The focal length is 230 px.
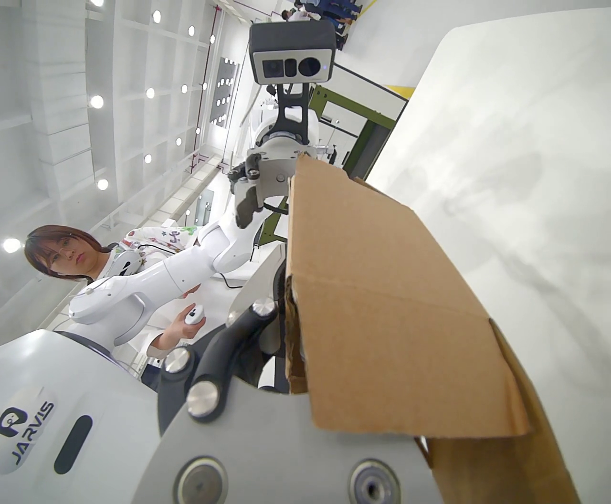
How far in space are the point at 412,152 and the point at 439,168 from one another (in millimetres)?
92

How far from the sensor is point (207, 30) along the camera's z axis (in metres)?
5.63

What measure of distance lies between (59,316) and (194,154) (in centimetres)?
518.9

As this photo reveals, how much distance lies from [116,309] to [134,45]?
5899mm

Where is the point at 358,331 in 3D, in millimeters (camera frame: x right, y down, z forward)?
(17, 26, 63)

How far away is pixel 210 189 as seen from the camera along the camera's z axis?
21.289ft

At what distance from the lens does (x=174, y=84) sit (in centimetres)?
535.3

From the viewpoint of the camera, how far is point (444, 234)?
294mm

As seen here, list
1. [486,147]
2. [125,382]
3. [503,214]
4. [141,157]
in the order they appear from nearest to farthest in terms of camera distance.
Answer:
1. [503,214]
2. [486,147]
3. [125,382]
4. [141,157]

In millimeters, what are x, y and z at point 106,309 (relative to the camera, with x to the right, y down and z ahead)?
(-388, 138, 431)

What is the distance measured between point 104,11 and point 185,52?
2.30 meters

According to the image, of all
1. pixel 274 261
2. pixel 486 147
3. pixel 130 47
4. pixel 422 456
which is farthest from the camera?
pixel 130 47

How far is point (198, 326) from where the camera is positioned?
753mm

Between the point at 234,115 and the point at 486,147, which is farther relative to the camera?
the point at 234,115

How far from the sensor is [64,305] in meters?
3.85

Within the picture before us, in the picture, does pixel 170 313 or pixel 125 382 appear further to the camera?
pixel 170 313

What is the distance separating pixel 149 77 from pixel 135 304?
6220 mm

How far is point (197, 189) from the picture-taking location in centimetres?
643.1

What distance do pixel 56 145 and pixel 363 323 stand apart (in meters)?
5.70

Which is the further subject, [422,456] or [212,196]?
[212,196]

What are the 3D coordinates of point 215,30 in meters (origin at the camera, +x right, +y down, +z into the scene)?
(-2.289, -5.682, 5.746)

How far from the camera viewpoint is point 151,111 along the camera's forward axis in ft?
16.48

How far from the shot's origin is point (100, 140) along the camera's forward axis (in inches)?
166.38
